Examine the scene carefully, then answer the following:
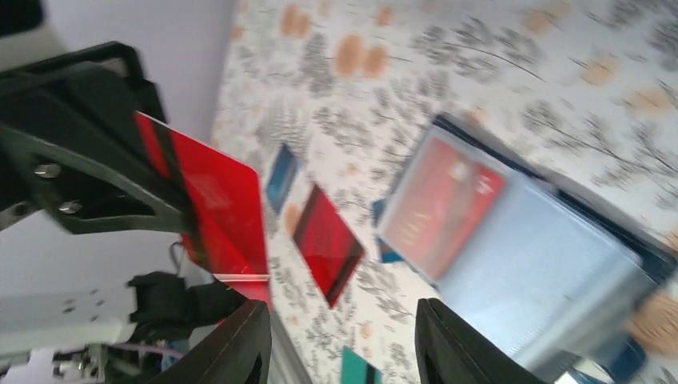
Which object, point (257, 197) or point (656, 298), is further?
point (656, 298)

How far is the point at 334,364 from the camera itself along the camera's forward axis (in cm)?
34.4

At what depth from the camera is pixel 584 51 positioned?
0.177 metres

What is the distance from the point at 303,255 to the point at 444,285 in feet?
0.654

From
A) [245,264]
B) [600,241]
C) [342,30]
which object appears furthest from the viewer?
[342,30]

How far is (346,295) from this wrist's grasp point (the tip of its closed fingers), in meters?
0.244

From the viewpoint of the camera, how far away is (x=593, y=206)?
17.3 cm

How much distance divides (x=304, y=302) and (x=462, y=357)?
1.141 feet

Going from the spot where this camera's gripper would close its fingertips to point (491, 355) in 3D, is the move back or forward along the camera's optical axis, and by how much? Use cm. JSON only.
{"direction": "back", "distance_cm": 3.4}

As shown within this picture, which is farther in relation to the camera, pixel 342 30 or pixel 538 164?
pixel 342 30

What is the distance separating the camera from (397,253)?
25.7cm

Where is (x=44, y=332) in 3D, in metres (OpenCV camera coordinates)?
(-0.321, 0.149, 0.369)

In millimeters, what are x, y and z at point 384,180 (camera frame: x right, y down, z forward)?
(38, -12, 291)

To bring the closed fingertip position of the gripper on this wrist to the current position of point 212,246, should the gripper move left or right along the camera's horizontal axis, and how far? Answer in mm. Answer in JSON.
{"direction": "left", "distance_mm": 55}

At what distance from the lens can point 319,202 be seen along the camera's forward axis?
37.0 cm

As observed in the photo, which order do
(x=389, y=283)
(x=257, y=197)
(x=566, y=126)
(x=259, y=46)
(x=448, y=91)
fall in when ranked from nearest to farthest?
(x=257, y=197), (x=566, y=126), (x=448, y=91), (x=389, y=283), (x=259, y=46)

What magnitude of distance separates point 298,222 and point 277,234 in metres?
0.056

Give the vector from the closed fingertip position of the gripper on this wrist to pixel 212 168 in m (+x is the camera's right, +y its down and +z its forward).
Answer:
(-0.044, -0.043, 0.018)

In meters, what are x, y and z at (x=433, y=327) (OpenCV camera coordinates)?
(0.021, 0.031, 0.079)

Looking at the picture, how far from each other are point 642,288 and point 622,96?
0.090 metres

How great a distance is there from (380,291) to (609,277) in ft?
0.558

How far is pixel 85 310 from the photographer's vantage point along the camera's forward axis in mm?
396

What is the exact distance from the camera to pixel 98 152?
127 millimetres

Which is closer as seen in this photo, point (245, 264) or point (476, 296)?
point (245, 264)

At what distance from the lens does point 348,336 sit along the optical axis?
12.91 inches

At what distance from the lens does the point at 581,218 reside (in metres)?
0.166

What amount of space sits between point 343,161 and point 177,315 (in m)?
0.306
